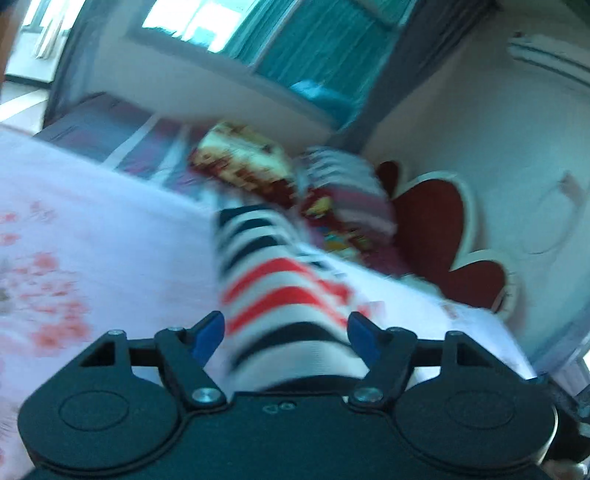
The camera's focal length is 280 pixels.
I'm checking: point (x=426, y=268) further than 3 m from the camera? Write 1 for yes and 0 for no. 0
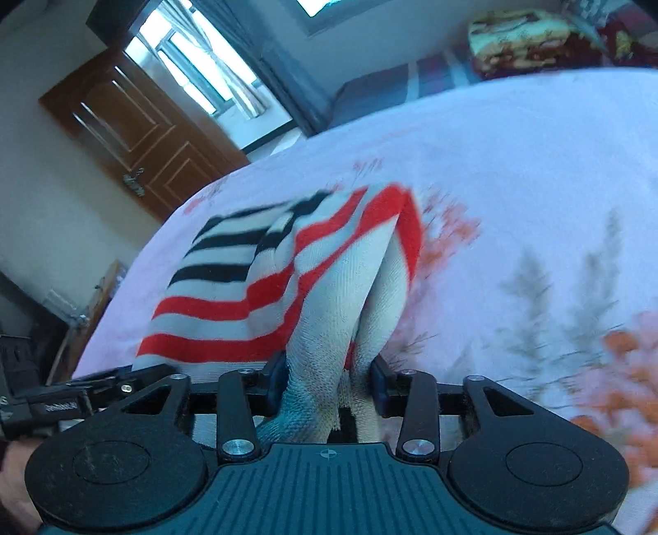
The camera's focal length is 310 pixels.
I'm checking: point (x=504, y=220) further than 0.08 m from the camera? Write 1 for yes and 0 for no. 1
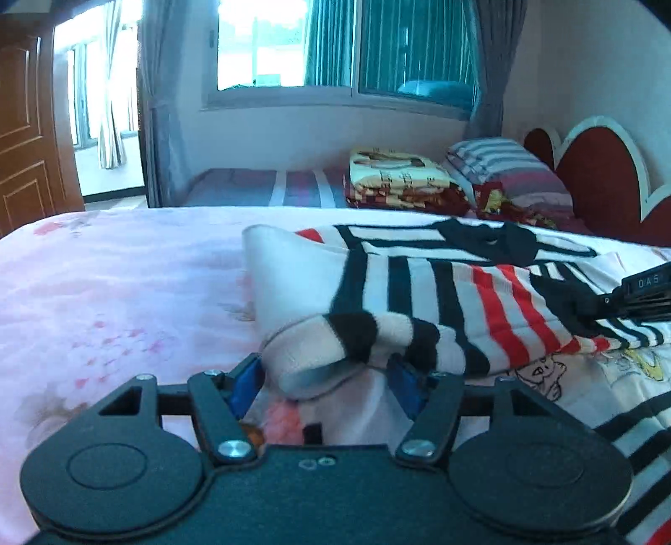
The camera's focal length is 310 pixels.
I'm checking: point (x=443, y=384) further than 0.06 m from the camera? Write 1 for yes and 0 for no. 1
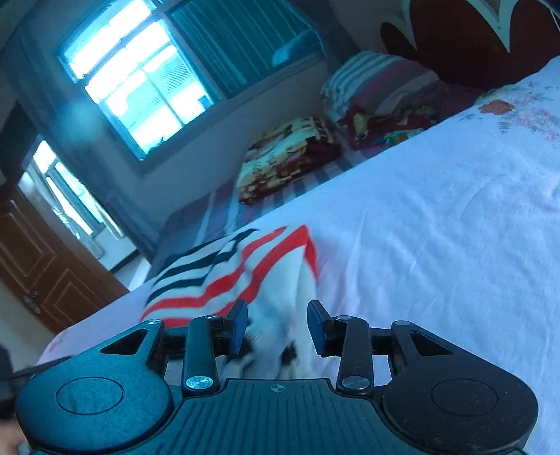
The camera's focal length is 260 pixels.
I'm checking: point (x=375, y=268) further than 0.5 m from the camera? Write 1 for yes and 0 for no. 0
